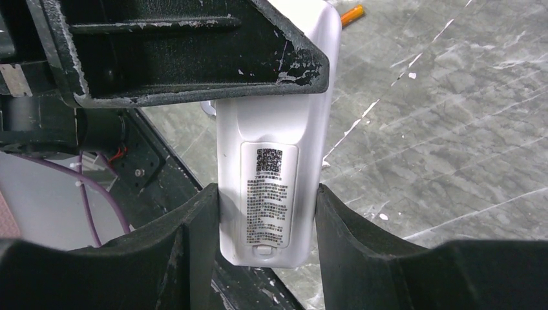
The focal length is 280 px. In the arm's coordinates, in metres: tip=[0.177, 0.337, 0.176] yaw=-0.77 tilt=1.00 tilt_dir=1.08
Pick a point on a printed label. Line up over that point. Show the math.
Printed label: at (269, 158)
Going straight down, the gripper lands at: (268, 188)
Error right in the picture ≈ 0.015 m
Error up in the picture ≈ 0.015 m
Picture right, in the arm's axes = (cos(yaw), sin(yaw)) = (cos(-0.77), sin(-0.77)) = (0.718, -0.696)
Picture up, in the arm's axes = (-sin(yaw), cos(yaw)) = (0.696, 0.718)
Move = error right * picture right + error up * picture up = 0.015 * (0.718, -0.696) + 0.015 * (0.696, 0.718) = (0.021, 0.000) m
New position = tip + move = (0.177, 0.337) + (0.021, 0.000) = (0.198, 0.337) m
Length of the move = sqrt(0.021^2 + 0.000^2) = 0.021 m
Lined up already (within 0.02 m)? 0.021 >= 0.02, so no
